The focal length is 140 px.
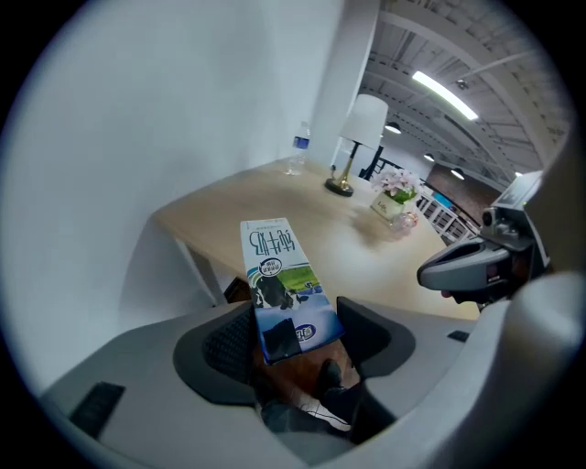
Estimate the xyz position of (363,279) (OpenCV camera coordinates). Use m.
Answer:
(0.127, 0.087, 0.233)

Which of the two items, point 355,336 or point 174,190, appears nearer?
point 355,336

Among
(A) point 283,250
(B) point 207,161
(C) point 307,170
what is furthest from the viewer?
(C) point 307,170

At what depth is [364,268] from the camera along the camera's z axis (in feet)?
0.839

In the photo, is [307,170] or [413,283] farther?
[307,170]

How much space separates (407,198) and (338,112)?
3.507 feet

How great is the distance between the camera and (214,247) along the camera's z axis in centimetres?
21.4

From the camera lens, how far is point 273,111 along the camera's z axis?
1.601ft

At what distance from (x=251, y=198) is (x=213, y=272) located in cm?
29.6

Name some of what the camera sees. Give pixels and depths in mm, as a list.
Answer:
- milk carton (274, 267): 108 mm

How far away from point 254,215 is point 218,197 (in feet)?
0.396

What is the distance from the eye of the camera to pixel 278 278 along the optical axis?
0.104 meters

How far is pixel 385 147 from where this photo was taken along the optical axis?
171.45 inches

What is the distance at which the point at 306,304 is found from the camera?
0.097 metres

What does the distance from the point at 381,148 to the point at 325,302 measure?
4.796 metres

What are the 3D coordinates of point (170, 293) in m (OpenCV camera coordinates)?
(-0.404, 0.200, 0.341)

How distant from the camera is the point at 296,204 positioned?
1.256 feet

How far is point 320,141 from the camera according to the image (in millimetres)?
1117
